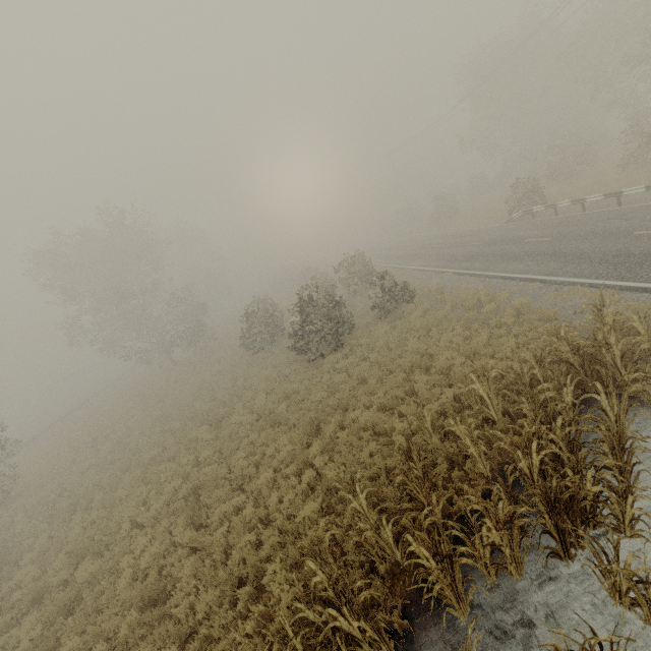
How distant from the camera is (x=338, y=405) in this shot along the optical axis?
12.2m

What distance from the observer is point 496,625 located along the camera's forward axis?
491 centimetres

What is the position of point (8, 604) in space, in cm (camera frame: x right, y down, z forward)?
(-1025, 903, 1053)

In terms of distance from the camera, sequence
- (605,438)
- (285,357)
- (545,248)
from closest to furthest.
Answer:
(605,438), (545,248), (285,357)

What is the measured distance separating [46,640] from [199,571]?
4.55 meters

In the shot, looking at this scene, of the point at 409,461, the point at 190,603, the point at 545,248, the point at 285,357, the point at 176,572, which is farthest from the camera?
the point at 285,357

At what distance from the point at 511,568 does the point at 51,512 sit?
19.6m

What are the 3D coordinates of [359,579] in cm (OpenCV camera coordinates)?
(64, 476, 611)

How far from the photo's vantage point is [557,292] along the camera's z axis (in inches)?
482

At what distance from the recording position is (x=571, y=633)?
4531mm

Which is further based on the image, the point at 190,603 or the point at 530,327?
the point at 530,327

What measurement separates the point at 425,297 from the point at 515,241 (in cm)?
644

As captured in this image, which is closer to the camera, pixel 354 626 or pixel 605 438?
pixel 354 626

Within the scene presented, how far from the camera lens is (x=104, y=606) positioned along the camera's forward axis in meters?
8.52

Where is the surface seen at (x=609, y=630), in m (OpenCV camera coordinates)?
(3.85, 4.12, 4.41)

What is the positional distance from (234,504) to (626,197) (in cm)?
2441

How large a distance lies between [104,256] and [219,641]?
35.0 m

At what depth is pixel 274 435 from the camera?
12078 mm

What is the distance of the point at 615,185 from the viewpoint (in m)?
20.1

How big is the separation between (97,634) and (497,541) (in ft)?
31.2

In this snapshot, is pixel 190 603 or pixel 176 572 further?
pixel 176 572

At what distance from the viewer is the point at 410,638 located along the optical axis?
5.18 metres
